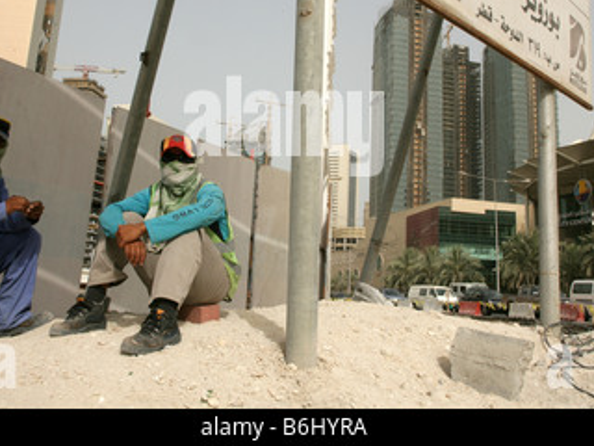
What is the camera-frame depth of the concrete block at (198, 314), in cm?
322.9
